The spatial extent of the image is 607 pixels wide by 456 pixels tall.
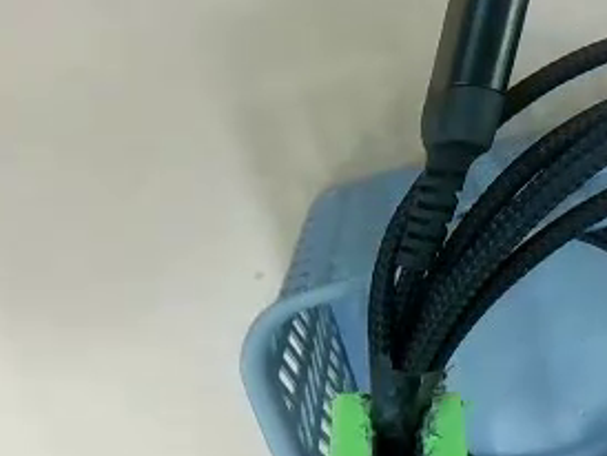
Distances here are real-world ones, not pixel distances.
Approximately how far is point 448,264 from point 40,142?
24.5 centimetres

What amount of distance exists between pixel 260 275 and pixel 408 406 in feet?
0.700

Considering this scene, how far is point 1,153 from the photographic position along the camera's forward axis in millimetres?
334

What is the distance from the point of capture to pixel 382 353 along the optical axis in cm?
13.9

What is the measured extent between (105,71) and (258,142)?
70mm

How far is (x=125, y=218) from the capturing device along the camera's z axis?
342 mm

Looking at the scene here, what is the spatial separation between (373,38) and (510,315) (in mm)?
135

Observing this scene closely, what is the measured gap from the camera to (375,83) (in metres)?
0.317

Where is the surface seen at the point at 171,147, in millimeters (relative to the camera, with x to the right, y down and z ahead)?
(-55, -33, 330)

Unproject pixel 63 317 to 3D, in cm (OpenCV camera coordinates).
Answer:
(-11.2, 4.1, 36.0)

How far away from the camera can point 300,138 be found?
0.326m

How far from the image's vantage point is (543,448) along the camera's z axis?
14.50 inches

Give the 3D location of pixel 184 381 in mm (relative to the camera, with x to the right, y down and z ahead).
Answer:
(-56, 72, 369)

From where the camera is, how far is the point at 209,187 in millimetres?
335

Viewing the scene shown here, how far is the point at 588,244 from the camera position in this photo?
330mm

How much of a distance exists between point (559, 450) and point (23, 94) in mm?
298

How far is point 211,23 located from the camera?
1.020ft

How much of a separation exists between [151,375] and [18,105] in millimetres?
137
